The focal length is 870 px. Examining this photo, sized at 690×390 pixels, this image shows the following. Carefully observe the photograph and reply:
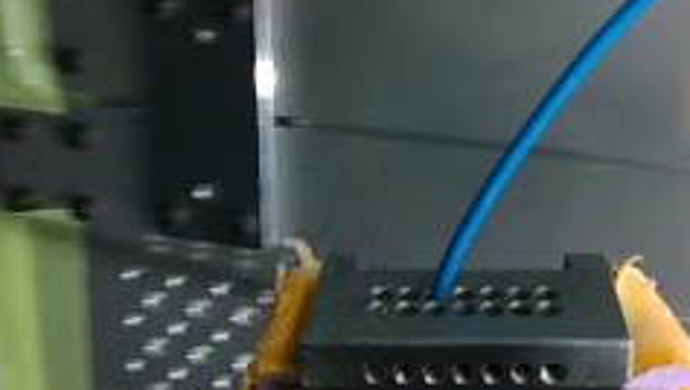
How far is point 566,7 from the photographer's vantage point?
276 mm

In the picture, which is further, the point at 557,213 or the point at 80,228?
the point at 80,228

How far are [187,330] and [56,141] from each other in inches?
3.61

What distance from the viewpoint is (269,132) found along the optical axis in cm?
32.7

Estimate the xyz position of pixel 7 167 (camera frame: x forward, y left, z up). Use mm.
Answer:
(379, 137, 12)

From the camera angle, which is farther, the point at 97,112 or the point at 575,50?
the point at 97,112

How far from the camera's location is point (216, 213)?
13.41 inches

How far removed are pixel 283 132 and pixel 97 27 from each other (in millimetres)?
83

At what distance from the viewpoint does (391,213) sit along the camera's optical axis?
12.50 inches

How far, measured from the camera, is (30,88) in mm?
363

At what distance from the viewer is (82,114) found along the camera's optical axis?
1.174 feet

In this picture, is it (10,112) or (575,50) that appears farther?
(10,112)

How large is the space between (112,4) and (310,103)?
85mm

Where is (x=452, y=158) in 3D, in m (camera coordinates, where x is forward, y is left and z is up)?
(0.303, -0.037, 0.013)

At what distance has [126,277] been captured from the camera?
370 millimetres

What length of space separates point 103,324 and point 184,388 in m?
0.044

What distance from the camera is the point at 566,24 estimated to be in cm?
27.7
